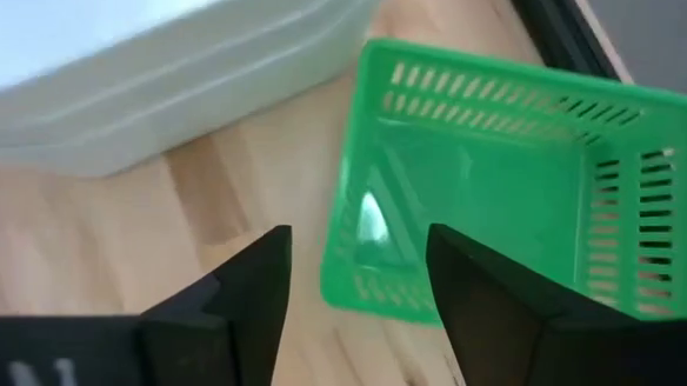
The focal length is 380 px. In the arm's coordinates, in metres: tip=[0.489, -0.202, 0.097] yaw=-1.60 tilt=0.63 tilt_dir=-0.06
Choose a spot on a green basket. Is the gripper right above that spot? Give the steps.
Green basket: at (497, 186)
Where the gripper would land: (341, 258)
Gap right in the image ≈ 0.091 m
Gap up in the image ≈ 0.042 m
Image right, in the arm's axes = (cos(yaw), sin(yaw)) = (cos(-1.60), sin(-1.60)) = (-0.029, -1.000)
Image up, in the arm's axes = (-sin(yaw), cos(yaw)) = (1.000, -0.029)
Move = gap right × image right + gap up × image up = 0.091 × (-0.029, -1.000) + 0.042 × (1.000, -0.029) = (0.039, -0.092) m
Target = tip + move = (0.489, -0.202) + (0.039, -0.092) = (0.528, -0.294) m
Distance to move = √(0.039² + (-0.092)²) = 0.100 m
Lined up (within 0.02 m)? 0.100 ≥ 0.02, so no
